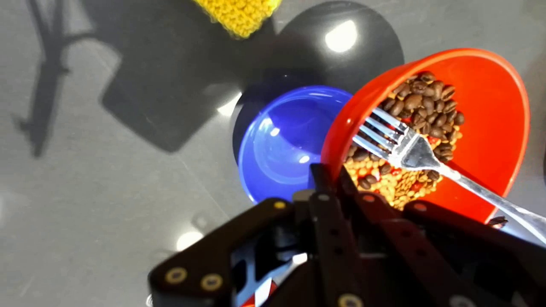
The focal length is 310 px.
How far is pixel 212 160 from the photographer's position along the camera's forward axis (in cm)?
32.4

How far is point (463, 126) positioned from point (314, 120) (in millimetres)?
143

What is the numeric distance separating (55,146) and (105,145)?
0.136 ft

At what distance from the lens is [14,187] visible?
291 mm

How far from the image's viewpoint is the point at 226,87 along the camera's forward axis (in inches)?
11.70

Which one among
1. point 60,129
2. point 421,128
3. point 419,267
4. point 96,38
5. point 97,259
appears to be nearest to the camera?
point 419,267

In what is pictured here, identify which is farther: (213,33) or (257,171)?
(257,171)

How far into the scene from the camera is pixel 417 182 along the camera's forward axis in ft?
0.731

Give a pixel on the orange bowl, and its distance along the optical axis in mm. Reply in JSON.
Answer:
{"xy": [490, 128], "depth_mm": 200}

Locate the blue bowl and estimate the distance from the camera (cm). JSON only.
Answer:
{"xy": [277, 149], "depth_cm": 33.1}

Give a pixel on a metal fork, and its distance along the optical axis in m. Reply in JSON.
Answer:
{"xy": [420, 155], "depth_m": 0.192}

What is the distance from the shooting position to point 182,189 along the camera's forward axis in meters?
0.329

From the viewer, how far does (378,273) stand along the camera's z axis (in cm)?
8.9

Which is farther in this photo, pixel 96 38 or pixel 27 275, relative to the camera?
pixel 27 275

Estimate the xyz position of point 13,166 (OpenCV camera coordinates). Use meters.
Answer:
(-0.236, 0.011, 0.284)

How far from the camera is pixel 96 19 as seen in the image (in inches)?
10.00

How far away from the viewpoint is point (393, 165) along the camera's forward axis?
0.683ft

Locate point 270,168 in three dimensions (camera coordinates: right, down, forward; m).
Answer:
(-0.003, 0.015, 0.337)

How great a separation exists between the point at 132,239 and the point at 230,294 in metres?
0.296

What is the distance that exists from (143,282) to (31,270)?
11.1 centimetres
